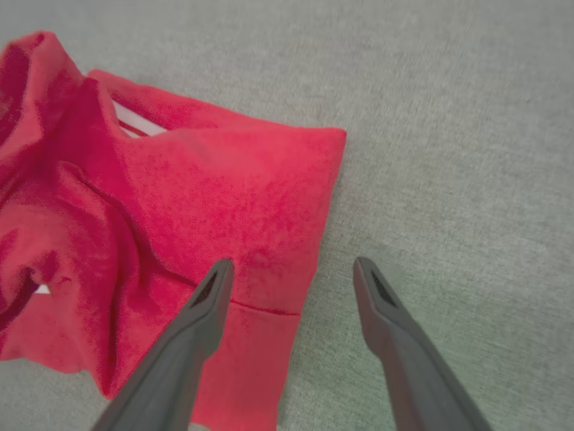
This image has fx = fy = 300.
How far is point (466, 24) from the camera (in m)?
0.198
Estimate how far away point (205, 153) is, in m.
0.149
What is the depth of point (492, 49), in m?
0.188
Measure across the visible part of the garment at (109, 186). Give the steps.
True size ≈ 17.7 cm
Endpoints: (59, 370), (138, 85)
Apparent size = √((138 − 59)² + (370 − 85)²) = 296 px
